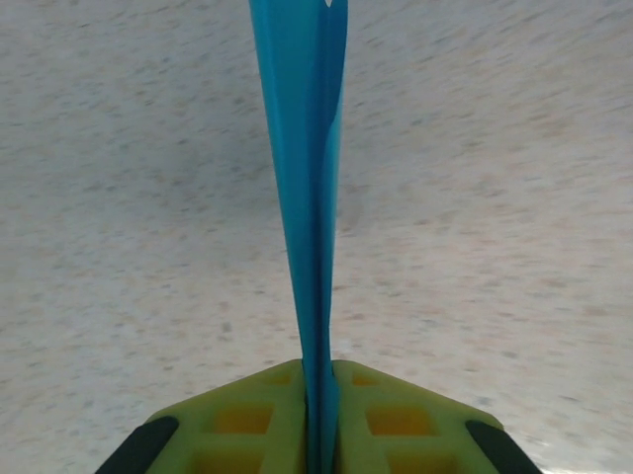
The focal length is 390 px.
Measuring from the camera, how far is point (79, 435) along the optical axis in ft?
0.720

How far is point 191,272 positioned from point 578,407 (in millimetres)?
206

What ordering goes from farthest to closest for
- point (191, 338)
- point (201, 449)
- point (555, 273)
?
point (191, 338), point (555, 273), point (201, 449)

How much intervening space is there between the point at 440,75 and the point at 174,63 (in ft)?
0.486

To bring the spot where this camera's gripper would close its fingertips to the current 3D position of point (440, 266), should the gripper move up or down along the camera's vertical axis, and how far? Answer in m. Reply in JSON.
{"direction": "up", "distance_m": 0.019}

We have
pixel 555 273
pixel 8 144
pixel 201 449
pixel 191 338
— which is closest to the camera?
pixel 201 449

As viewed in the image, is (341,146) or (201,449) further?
(341,146)

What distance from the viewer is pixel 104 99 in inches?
8.88

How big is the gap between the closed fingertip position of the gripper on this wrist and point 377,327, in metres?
0.109

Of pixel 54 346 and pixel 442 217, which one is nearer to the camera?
pixel 442 217

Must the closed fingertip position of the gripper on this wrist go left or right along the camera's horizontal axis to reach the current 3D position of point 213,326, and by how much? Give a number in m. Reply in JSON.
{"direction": "left", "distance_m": 0.058}

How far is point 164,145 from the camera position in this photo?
21.9cm

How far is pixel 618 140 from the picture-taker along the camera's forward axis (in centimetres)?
18.3

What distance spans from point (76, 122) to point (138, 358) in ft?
0.474

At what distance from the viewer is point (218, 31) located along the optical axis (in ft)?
0.710

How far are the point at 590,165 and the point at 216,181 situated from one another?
191 millimetres

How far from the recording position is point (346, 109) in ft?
0.667

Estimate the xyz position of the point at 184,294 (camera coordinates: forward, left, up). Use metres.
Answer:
(0.213, 0.073, -0.032)

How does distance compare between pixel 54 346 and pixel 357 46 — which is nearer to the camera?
pixel 357 46

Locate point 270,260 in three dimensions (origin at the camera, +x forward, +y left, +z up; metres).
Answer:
(0.207, 0.025, -0.013)

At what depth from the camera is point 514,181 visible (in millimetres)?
190

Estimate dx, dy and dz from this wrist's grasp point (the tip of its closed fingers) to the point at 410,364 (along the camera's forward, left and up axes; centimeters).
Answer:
(10.0, -4.6, -3.1)

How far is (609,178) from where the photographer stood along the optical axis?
7.21 inches

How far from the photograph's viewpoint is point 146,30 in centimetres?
22.3

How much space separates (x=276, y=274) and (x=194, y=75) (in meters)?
0.122

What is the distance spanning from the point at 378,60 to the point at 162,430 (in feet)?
0.644

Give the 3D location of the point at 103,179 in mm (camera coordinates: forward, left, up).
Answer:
(224, 125, 34)
